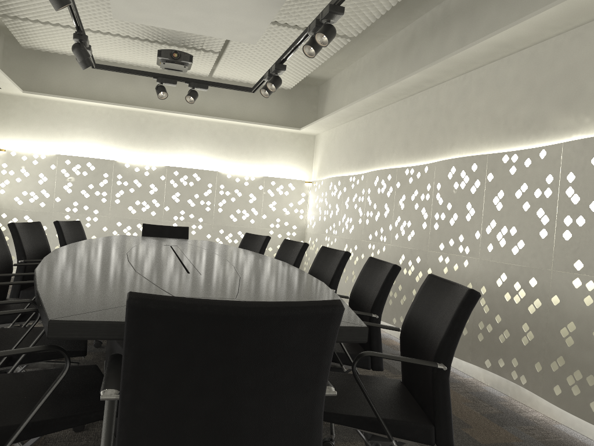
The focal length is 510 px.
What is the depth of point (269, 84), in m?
4.12
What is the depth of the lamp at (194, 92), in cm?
470.6
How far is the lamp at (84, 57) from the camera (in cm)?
383.5
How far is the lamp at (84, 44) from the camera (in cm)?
362.1
